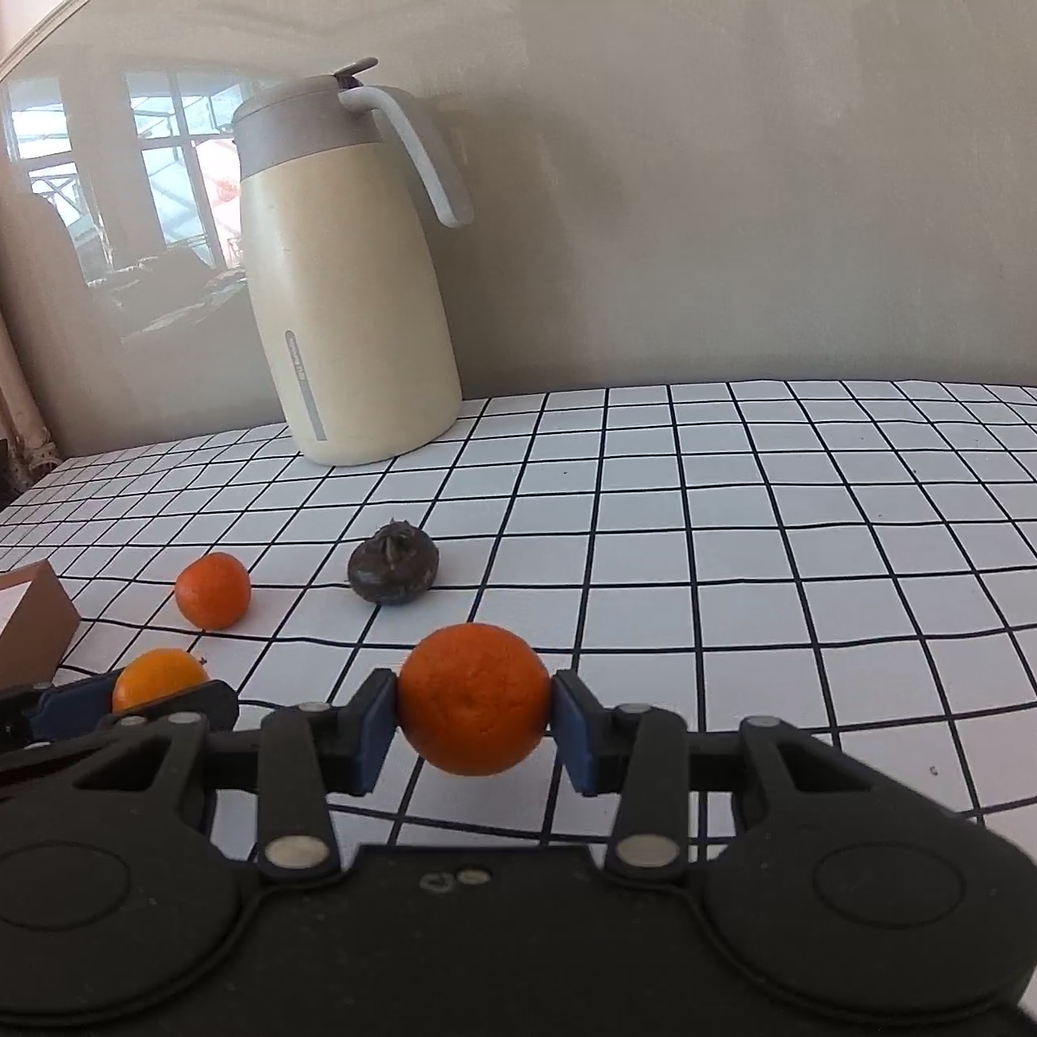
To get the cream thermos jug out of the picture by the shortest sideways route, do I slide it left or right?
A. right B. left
B
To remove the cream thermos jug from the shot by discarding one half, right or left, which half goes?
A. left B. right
A
